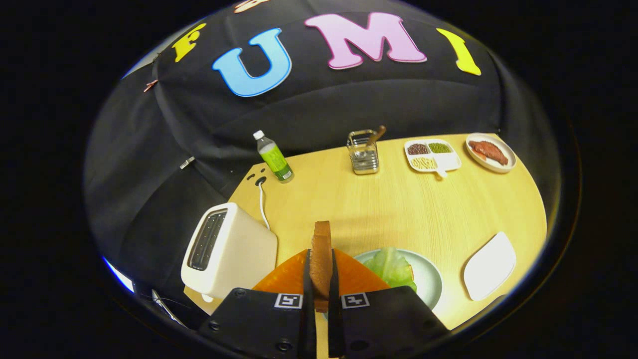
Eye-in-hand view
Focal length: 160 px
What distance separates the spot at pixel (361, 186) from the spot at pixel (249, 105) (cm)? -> 57.6cm
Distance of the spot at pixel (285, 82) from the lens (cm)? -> 46.8cm
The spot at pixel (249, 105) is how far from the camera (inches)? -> 21.7in
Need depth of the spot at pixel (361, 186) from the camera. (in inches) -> 17.4in
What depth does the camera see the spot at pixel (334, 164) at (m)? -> 0.565m
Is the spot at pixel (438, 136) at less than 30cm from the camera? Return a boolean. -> false
